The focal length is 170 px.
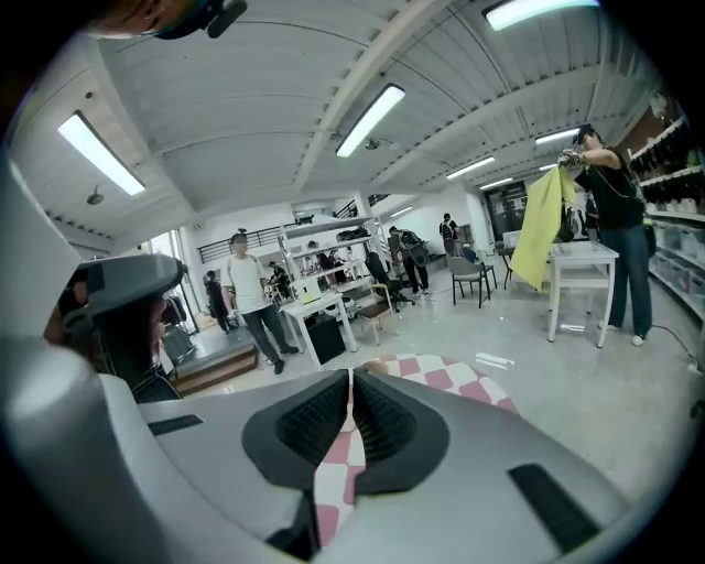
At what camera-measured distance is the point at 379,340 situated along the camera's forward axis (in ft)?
6.372

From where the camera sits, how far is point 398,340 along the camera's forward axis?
1829 millimetres

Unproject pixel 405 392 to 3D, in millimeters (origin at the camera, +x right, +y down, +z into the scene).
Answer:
(24, 51, 69)

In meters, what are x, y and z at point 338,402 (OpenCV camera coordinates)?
(-0.010, 0.072, 0.089)

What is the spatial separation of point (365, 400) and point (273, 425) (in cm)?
5.6

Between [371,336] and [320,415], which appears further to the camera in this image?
[371,336]

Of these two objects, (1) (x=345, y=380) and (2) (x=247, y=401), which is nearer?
(2) (x=247, y=401)

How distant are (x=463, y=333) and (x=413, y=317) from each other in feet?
2.495

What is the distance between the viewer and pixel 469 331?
60.46 inches

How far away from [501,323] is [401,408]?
82.63 inches

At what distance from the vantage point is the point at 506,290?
6.514 ft

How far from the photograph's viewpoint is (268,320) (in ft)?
5.963

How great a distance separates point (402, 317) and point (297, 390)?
2433 millimetres

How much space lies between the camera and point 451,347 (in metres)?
1.419

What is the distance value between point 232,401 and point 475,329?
2.032 m

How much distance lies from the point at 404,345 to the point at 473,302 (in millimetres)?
1246

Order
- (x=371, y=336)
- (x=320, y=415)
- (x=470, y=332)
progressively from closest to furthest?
1. (x=320, y=415)
2. (x=470, y=332)
3. (x=371, y=336)

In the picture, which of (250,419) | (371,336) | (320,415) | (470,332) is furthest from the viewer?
(371,336)

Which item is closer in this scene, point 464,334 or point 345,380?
point 345,380

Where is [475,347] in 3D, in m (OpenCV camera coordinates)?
(1.120, 0.587, 1.292)

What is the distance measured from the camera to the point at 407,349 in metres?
1.625

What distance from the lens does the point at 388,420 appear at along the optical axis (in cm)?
6.7

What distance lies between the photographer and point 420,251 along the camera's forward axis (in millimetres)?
2939
